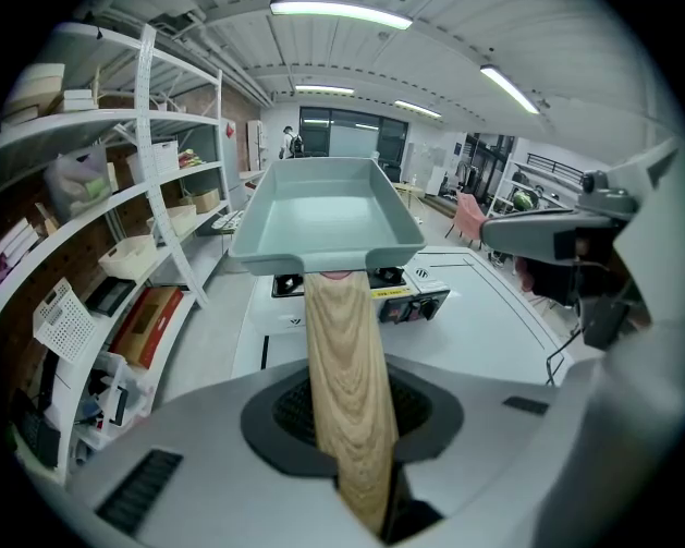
Could you check if the stove is closer to the camera than 0.1 m? (Y/N)

N

How far off is the surface at 205,318 from whoever took this picture in m? Just the number.

1.1

Is the surface at 193,255 further away from the camera than the pan? (Y/N)

Y

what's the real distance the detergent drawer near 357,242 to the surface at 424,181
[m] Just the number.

detergent drawer not found

What's the camera's distance to the surface at 435,244 in m? Just the number.

2.5

